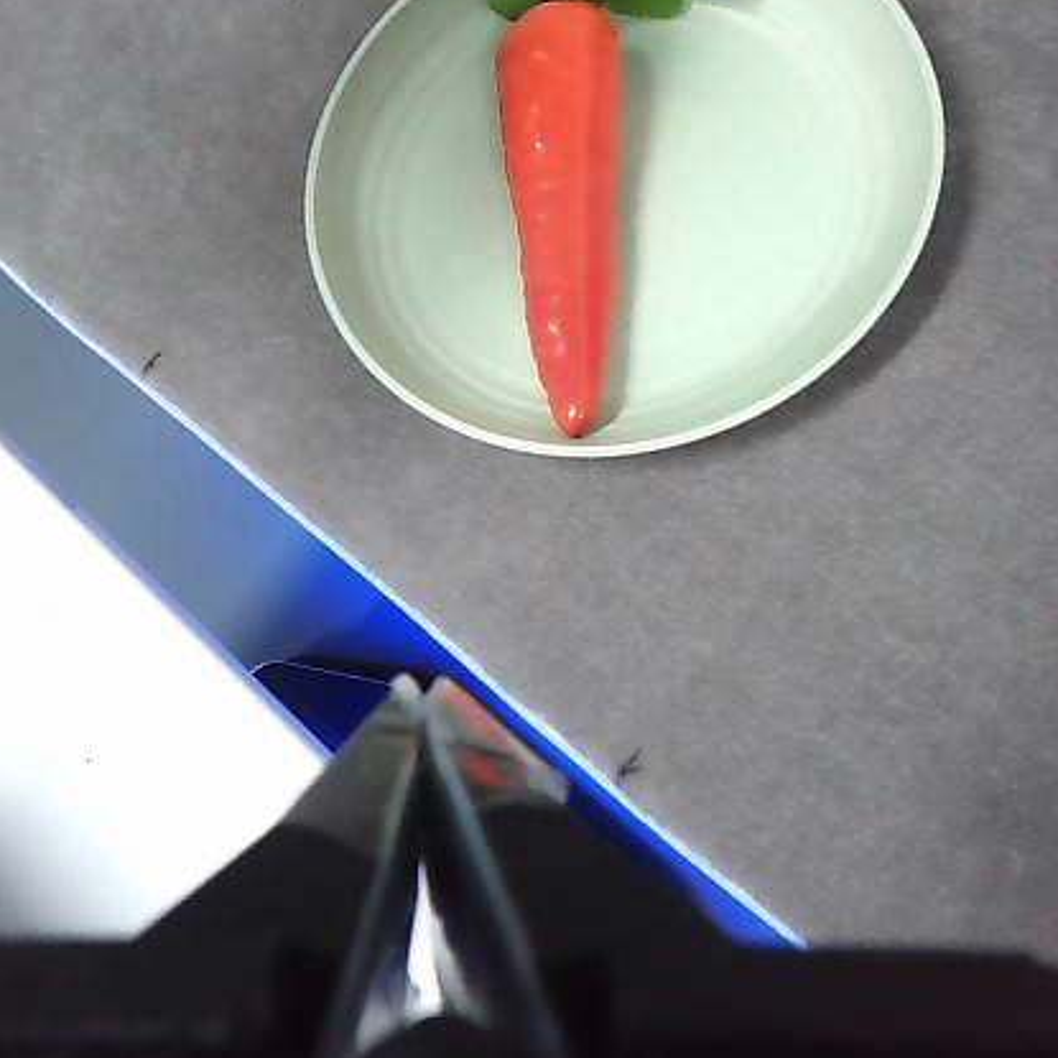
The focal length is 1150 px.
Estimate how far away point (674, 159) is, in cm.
38.4
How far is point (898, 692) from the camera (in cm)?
32.3
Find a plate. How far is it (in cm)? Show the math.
Pixel: (763, 172)
Opposite edges: (308, 262), (939, 104)
Apparent size = √((939 − 308)² + (262 − 104)²) = 650 px
Physical size ≈ 20.0 cm
Depth = focal length × physical size ÷ apparent size = 1150 × 20.0 ÷ 650 = 35.4 cm
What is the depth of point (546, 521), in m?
0.364
